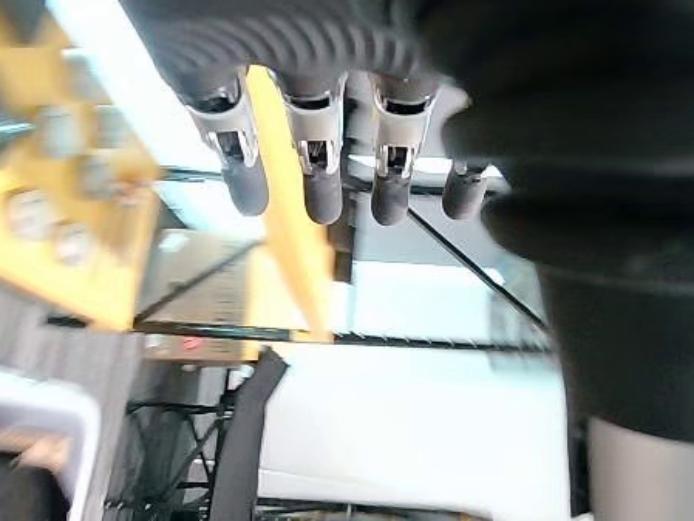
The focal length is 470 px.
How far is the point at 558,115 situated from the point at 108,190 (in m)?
0.99

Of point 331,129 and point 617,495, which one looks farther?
point 331,129

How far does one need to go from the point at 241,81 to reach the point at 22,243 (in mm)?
766

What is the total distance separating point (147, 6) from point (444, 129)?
0.05m

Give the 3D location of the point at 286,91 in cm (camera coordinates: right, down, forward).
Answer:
(-1.5, -4.3, 12.3)

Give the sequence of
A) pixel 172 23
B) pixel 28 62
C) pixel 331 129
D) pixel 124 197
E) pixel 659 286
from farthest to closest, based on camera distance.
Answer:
pixel 124 197 → pixel 28 62 → pixel 331 129 → pixel 172 23 → pixel 659 286

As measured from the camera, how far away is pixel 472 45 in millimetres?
61

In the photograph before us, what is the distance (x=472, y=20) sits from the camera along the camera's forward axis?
0.192ft

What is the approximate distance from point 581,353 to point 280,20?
0.230 ft

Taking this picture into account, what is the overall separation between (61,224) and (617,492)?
35.61 inches

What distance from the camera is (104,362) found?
52.42 inches

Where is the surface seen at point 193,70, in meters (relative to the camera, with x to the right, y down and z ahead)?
(-0.031, -0.038, 0.099)

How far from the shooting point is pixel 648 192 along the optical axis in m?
0.05

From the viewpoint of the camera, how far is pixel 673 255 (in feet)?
0.16

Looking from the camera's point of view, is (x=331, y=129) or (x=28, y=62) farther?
(x=28, y=62)

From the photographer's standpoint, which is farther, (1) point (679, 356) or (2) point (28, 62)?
(2) point (28, 62)

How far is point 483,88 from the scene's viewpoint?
0.06 m

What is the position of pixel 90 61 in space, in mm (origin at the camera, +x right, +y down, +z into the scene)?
(-447, -346, 863)

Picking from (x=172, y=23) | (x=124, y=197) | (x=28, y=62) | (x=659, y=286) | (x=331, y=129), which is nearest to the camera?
(x=659, y=286)

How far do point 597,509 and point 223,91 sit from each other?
0.11 meters

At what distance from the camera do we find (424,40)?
6.7 cm

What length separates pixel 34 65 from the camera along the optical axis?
0.73 metres

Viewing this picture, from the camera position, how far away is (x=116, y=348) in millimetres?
1383
